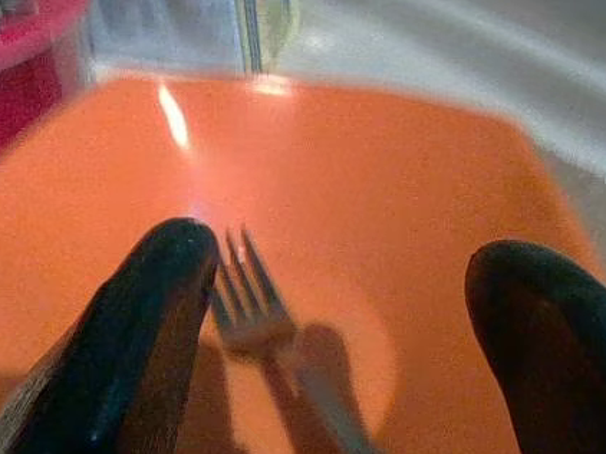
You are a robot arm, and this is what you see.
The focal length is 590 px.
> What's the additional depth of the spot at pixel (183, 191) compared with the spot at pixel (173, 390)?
Just about 12.1 cm.
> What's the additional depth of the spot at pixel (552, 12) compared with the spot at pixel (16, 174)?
Just about 11.1 cm.
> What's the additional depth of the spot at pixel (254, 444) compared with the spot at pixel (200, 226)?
Just about 7.5 cm.
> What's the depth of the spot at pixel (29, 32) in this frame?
The camera is 19.7 cm from the spot at pixel (29, 32).
